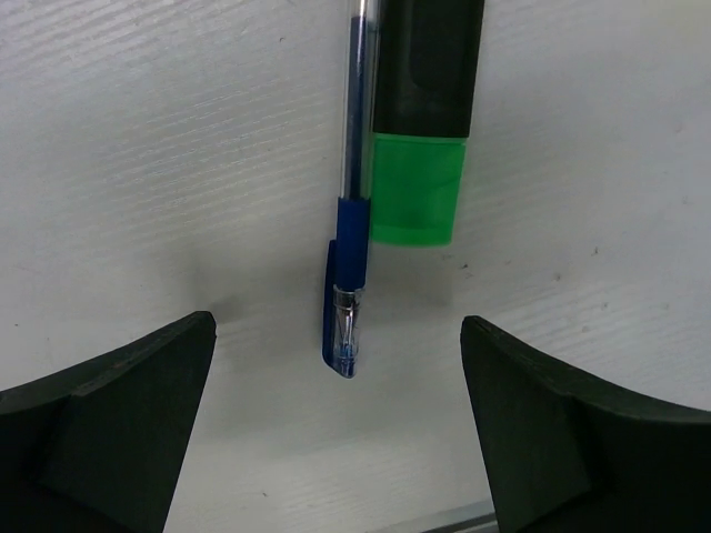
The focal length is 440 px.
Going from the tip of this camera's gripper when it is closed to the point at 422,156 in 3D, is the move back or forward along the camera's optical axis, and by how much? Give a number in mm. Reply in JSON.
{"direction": "back", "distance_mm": 28}

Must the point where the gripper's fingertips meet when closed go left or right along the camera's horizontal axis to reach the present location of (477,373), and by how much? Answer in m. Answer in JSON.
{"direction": "right", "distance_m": 0.043}

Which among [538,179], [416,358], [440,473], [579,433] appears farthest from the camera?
[440,473]

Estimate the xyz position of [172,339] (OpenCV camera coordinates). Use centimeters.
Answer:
(-4.8, 1.8, 11.6)

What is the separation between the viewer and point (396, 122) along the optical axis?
0.387 feet

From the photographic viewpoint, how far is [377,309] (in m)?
0.157

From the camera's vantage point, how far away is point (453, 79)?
0.114m

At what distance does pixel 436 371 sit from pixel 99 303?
0.410 feet

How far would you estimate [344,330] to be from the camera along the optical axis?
152mm

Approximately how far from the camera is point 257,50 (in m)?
0.121

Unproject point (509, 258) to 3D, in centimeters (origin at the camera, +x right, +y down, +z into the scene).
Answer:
(5.6, -0.5, 15.3)

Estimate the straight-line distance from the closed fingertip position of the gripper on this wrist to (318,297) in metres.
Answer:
0.011

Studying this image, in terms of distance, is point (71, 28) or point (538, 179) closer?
point (71, 28)

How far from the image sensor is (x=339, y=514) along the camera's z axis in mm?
200

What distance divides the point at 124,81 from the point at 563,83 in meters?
0.129

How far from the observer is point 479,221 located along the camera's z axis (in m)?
0.146

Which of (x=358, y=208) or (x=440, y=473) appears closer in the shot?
(x=358, y=208)

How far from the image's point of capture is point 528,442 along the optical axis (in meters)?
0.092

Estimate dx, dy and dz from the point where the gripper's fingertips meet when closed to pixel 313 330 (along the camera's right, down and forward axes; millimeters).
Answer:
(-8, 4, 9)

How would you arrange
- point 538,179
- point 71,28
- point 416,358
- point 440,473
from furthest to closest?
point 440,473 > point 416,358 > point 538,179 > point 71,28

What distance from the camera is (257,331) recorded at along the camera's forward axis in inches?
6.17

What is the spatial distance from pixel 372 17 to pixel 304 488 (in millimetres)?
182

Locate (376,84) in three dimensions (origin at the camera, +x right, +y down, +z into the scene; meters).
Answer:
(0.007, -0.052, 0.120)

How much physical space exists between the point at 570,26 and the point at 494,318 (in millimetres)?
97

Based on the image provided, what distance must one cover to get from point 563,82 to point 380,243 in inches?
2.93

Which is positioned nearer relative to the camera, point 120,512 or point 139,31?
point 120,512

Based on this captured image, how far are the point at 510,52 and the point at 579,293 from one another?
0.089 metres
